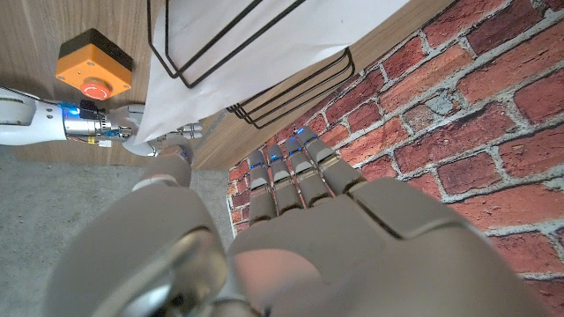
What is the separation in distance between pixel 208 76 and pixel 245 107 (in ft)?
1.42

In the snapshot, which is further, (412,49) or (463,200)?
(412,49)

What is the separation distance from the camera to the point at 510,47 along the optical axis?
0.35m

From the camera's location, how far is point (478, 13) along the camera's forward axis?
1.250ft

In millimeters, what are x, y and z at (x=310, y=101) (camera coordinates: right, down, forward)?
(106, -185, 636)

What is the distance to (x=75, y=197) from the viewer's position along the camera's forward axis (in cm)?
64.8

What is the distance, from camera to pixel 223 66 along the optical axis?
173mm

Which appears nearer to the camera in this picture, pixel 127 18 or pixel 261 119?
pixel 127 18

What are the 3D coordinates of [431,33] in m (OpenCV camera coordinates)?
(0.338, -0.263, 0.432)

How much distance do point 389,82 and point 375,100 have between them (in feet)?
0.16

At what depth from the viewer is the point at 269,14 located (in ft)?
0.50

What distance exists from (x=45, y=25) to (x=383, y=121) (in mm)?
651

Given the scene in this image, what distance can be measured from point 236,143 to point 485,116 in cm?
70.5

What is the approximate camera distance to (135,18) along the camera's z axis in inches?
12.16

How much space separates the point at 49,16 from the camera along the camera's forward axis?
283mm

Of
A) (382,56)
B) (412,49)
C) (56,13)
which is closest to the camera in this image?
(56,13)

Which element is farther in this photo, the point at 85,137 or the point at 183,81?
the point at 85,137

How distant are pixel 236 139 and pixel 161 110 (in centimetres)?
58.1

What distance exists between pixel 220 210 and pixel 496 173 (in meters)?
0.94

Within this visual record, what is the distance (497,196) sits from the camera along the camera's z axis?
1.141ft

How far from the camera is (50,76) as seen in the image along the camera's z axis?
0.36 meters

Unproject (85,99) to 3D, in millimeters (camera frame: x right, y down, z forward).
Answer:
(-413, -126, 422)

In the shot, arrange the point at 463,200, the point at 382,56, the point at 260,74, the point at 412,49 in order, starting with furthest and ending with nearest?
the point at 382,56, the point at 412,49, the point at 463,200, the point at 260,74
